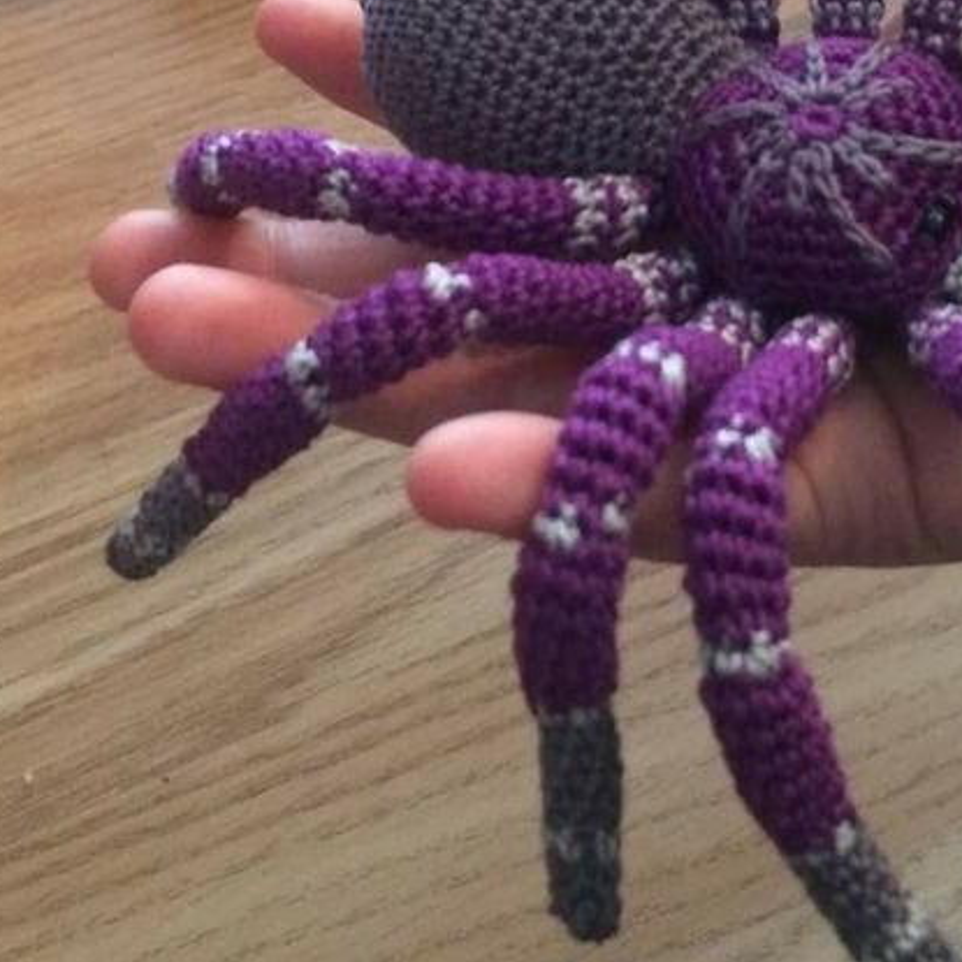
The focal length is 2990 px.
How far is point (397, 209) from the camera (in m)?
0.364
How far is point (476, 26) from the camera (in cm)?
37.2
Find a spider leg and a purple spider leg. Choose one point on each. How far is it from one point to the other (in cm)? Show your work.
Spider leg: pixel (773, 668), depth ≈ 33.6 cm
Purple spider leg: pixel (596, 578), depth ≈ 33.8 cm
Gap in the image plane ≈ 2.2 cm
Depth gap = 33.8 − 33.6 = 0.2 cm
Total distance = √(gap in the image plane² + depth gap²) = √(2.2² + 0.2²) = 2.2 cm
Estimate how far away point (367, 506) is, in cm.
43.8
